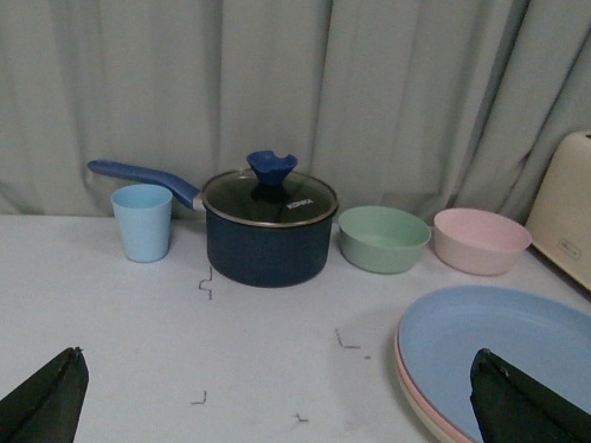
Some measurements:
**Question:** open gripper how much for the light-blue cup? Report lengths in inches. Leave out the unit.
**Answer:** 2.5

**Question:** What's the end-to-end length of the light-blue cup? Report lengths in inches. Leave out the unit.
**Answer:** 4.1

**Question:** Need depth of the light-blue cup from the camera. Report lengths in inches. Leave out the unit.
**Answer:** 24.8

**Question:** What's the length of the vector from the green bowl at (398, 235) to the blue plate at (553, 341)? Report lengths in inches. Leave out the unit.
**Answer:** 9.3

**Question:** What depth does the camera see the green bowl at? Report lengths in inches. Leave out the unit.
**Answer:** 25.9

